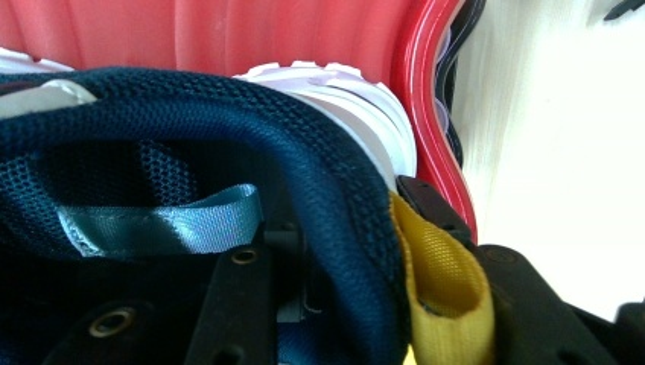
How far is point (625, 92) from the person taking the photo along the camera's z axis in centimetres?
36.5

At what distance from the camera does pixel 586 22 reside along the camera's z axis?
1.185 ft

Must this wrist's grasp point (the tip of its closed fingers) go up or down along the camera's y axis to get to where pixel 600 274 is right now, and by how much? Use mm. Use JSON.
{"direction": "down", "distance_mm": 111}

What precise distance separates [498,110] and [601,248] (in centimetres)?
21.9

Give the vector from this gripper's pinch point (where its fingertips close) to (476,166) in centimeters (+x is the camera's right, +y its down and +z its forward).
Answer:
(19.4, -2.9, 32.2)

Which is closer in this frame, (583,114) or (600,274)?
(583,114)

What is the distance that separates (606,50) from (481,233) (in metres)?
0.253

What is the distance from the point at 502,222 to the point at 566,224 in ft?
0.241

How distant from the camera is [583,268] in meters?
0.426

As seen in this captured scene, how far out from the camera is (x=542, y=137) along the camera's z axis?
403mm

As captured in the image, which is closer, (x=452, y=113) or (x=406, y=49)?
(x=406, y=49)

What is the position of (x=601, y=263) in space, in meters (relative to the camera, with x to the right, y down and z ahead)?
(0.355, 0.103, 0.418)

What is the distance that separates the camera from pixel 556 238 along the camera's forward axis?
1.401ft

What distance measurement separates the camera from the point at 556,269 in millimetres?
437

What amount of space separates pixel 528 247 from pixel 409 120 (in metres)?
0.394

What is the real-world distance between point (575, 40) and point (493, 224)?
0.237 metres

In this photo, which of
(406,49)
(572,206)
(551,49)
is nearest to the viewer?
(406,49)

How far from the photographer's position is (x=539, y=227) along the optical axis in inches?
16.91

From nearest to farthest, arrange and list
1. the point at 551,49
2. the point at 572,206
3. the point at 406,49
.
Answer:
the point at 406,49 → the point at 551,49 → the point at 572,206

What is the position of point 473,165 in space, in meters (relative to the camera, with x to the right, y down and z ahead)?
(0.200, -0.024, 0.436)

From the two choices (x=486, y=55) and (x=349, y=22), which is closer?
(x=349, y=22)

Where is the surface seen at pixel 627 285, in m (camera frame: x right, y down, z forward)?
(0.385, 0.130, 0.415)

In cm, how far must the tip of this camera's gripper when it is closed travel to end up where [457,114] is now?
36.7

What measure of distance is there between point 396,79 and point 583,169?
377 mm

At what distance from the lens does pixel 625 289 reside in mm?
417

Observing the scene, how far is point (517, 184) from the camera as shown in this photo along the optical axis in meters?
0.425
